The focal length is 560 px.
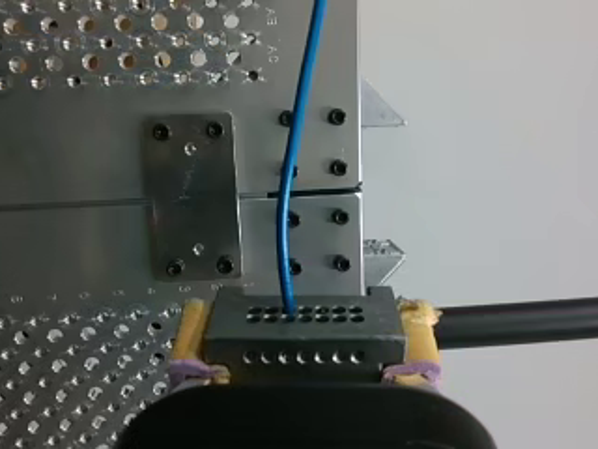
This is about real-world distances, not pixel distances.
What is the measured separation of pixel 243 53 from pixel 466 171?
0.551ft

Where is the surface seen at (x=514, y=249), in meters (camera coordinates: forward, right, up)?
(0.398, 0.152, -0.018)

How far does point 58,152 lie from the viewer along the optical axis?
0.328m

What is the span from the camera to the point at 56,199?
0.333 m

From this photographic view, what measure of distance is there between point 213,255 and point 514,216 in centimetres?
21.0

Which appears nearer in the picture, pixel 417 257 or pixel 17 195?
pixel 17 195

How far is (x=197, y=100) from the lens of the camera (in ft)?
1.080

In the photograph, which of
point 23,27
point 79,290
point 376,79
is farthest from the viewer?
point 376,79

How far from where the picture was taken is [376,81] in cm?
37.5

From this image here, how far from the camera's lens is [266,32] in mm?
326

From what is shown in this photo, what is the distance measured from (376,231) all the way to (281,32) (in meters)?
0.148

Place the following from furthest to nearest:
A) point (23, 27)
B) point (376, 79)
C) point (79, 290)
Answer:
point (376, 79) → point (79, 290) → point (23, 27)

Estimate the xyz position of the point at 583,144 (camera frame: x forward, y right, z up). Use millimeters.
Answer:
(386, 194, 54)

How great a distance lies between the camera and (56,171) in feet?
1.083

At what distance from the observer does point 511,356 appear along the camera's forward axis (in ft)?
1.329

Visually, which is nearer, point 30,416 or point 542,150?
point 30,416

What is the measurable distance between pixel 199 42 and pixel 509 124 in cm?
20.8

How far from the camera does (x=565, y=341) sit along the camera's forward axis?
407 mm

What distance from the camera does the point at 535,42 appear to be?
0.363m

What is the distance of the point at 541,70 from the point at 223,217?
0.742ft

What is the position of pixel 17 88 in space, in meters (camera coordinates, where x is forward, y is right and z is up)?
(0.321, -0.158, 0.076)

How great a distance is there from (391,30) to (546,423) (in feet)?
0.992

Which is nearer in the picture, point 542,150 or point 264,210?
point 264,210
